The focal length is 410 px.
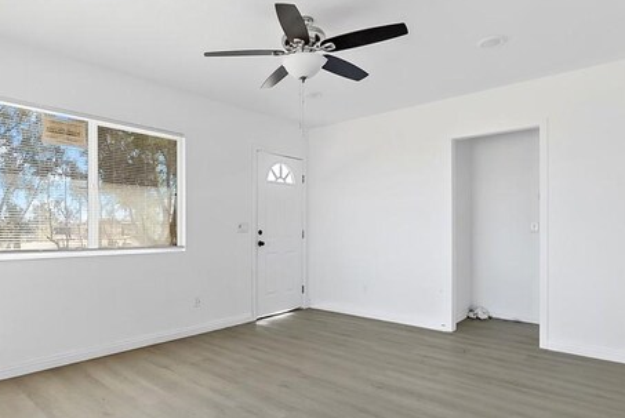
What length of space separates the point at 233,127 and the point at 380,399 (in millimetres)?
3321

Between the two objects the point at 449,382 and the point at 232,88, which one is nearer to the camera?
the point at 449,382

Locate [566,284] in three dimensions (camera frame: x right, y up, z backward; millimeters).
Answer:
(2316, -711, -4083)

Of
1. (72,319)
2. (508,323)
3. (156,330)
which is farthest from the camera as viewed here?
(508,323)

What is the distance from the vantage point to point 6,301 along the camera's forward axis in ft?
9.48

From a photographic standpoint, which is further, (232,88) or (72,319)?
(232,88)

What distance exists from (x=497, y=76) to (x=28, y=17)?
13.1ft

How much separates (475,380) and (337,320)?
2.08 meters

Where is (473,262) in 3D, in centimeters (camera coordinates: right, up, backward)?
(201, -69, -548)

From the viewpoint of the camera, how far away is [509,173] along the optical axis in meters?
5.27

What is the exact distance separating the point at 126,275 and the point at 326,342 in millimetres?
2087

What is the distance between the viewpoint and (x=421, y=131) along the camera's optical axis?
5.02 meters

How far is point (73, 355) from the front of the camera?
10.7 feet

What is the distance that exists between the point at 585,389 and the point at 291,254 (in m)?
3.42

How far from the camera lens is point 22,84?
120 inches

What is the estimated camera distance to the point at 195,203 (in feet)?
14.2

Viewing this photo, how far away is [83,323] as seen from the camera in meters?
3.35

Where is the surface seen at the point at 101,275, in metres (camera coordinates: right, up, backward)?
(-1.93, -0.61, -3.51)

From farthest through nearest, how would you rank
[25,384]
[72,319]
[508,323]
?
[508,323] > [72,319] > [25,384]

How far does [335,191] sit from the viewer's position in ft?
18.8

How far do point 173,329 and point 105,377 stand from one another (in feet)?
3.54

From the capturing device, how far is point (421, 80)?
417cm
